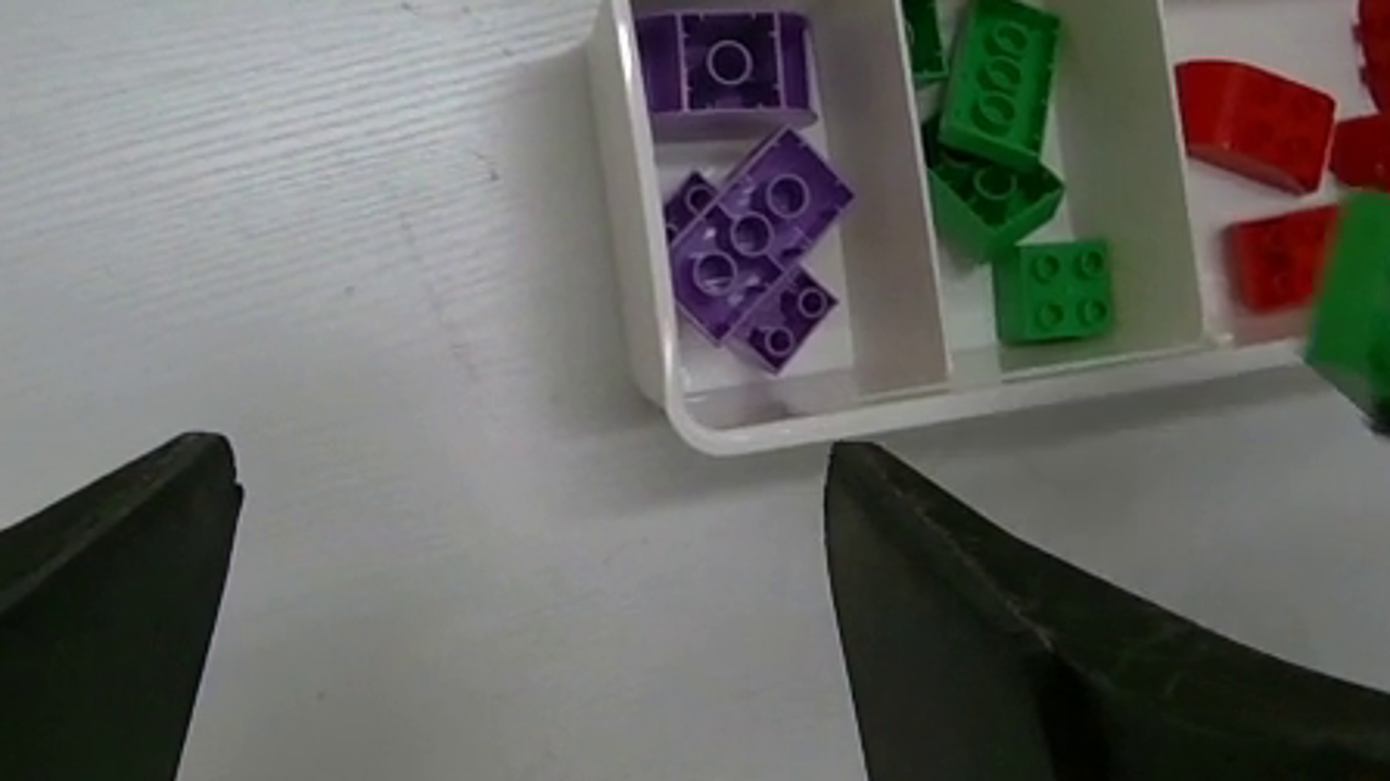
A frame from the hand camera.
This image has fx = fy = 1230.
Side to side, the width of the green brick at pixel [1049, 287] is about 38 mm.
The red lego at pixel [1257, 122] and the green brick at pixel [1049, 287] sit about 102 mm from each other.
